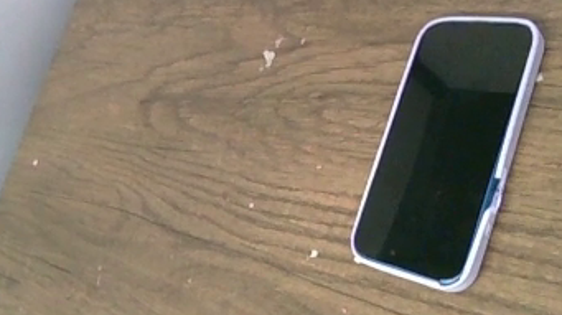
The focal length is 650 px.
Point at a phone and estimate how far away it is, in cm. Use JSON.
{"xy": [430, 203], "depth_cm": 34.7}
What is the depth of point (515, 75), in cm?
34.0
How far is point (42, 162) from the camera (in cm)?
66.3
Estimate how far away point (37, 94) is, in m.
0.79
